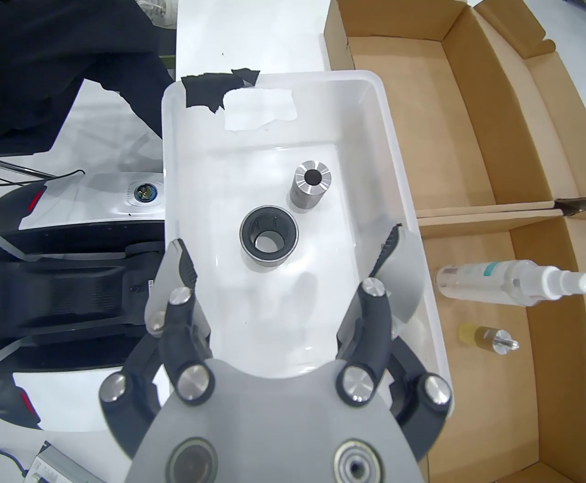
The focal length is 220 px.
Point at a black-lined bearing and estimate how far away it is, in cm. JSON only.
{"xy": [265, 220], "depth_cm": 21.6}
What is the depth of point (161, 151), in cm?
91.8
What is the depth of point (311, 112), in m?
0.232
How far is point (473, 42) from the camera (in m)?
0.281
